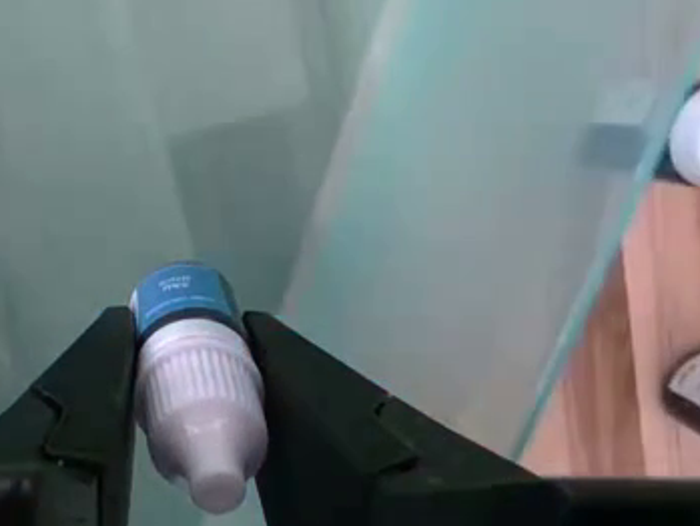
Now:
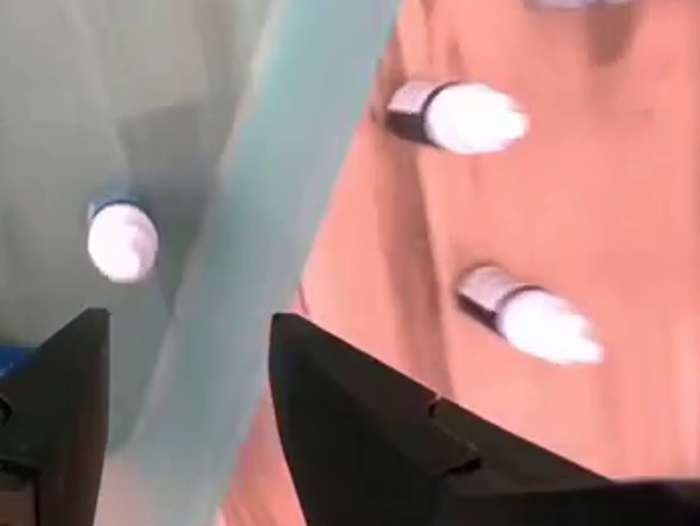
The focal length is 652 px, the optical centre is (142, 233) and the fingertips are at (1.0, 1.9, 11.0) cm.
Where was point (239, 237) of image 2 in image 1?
[344, 311]
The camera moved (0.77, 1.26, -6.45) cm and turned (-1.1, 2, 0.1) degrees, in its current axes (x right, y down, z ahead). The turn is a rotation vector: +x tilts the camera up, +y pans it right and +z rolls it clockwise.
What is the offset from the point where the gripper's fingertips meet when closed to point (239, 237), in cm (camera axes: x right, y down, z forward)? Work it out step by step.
Same point in image 1: (344, 311)
Lens distortion: small
Without the rotation = (344, 311) rotated by (1.1, -2, -0.1) degrees = (319, 297)
Parallax in x = 319 - 239 = 80 px
Pixels from centre = 319 - 142 = 177 px
Depth = (focal length * move right - pixels from centre * move ahead) / parallax = (652 * 0.77 - 177 * (-6.45)) / 80 = (502.04 - (-1141.65)) / 80 = 1643.69 / 80 = 20.5 cm
Right of the camera = (x - centre x) * depth / focal length = (239 - 142) * 20.5 / 652 = 3.0 cm
Down from the camera = (y - centre y) * depth / focal length = (237 - 233) * 20.5 / 652 = 0.1 cm
Offset = (right, down, depth) - fingertips = (3.0, 0.1, 20.5) - (1.0, 1.9, 11.0) = (2.0, -1.8, 9.5) cm
Between the fingers? no
